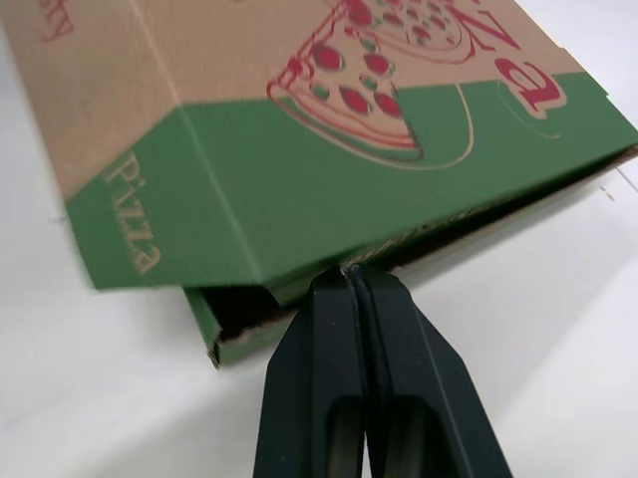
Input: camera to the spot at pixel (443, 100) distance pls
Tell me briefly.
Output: Approximately 13.4cm.
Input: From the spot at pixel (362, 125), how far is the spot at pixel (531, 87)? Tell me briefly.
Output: Roughly 10.6cm.
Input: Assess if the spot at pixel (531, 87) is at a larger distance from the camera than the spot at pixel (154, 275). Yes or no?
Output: yes
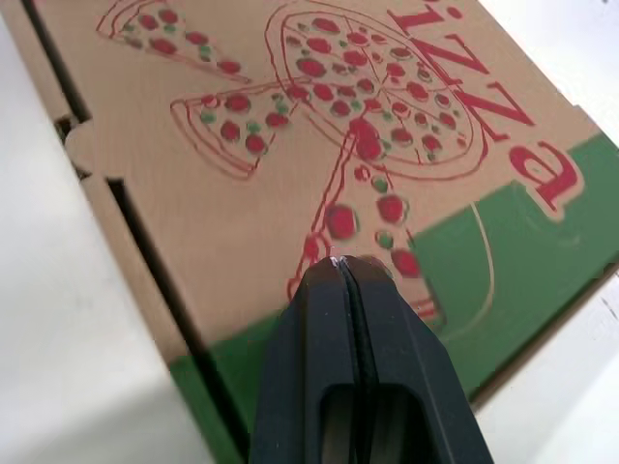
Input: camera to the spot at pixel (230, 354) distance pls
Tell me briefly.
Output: Approximately 8.8cm.
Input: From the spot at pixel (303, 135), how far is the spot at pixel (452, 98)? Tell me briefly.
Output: Roughly 7.7cm.
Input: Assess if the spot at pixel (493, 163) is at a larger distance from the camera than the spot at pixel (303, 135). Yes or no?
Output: yes
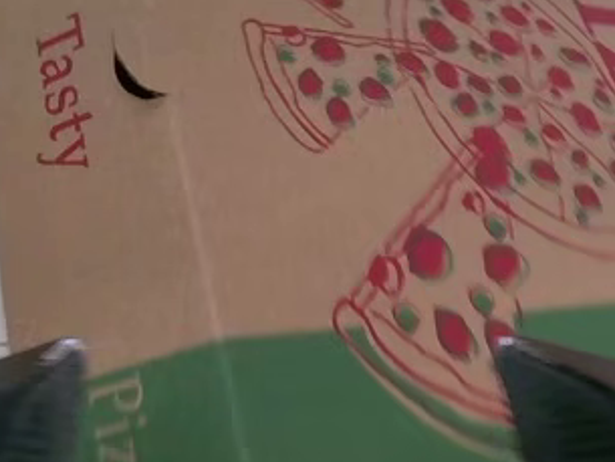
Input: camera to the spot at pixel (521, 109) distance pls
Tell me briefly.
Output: Approximately 20.6cm.
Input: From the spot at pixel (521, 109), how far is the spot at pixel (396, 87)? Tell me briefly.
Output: Roughly 3.8cm.
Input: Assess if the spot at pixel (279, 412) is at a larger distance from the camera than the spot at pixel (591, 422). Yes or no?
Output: yes
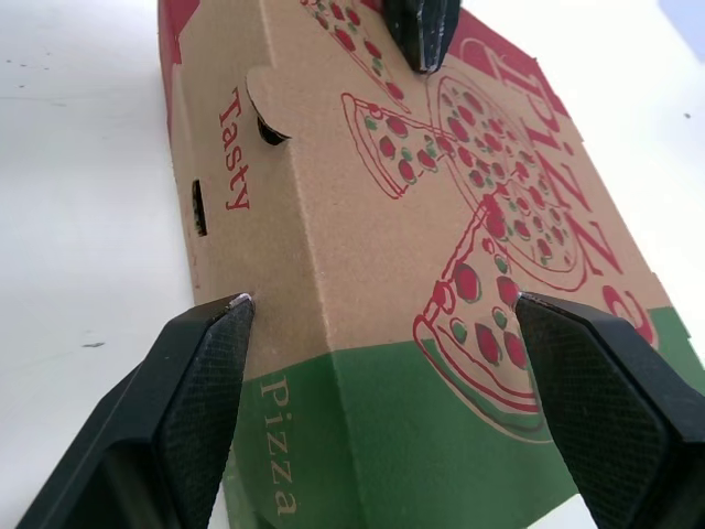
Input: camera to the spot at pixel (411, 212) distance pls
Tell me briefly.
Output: Approximately 11.8cm.
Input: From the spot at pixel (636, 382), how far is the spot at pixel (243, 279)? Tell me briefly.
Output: Roughly 8.4cm.
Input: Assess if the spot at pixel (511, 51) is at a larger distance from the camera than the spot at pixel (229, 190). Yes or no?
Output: yes
